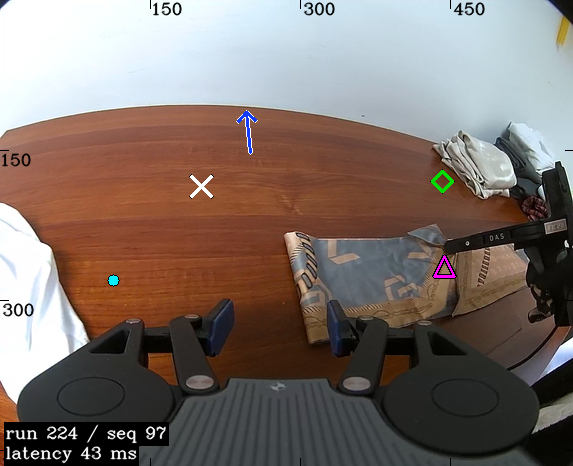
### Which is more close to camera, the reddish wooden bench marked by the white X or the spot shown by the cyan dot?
The spot shown by the cyan dot

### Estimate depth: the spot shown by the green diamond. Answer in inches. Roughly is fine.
21 in

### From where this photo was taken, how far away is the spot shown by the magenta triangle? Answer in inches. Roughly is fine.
14 in

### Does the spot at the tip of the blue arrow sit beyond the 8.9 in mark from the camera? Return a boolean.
True

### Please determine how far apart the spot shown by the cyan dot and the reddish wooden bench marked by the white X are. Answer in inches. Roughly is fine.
7 in

